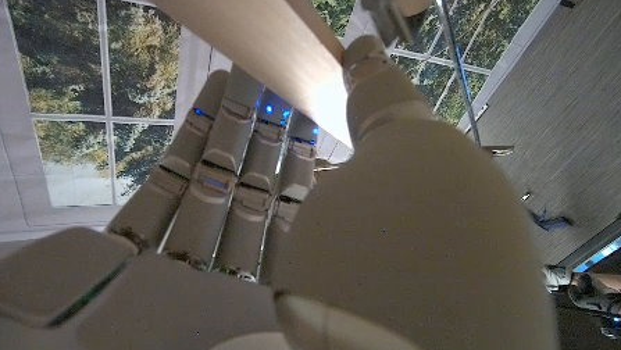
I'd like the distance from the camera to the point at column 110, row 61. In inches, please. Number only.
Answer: 19.3
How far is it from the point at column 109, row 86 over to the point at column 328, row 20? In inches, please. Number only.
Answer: 16.9
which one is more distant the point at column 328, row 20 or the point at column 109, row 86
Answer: point at column 328, row 20
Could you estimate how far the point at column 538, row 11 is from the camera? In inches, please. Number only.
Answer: 36.2
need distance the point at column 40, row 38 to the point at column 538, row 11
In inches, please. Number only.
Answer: 44.0
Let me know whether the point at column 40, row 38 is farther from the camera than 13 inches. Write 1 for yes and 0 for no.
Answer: 1
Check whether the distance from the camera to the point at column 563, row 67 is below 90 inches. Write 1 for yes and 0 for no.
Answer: 1
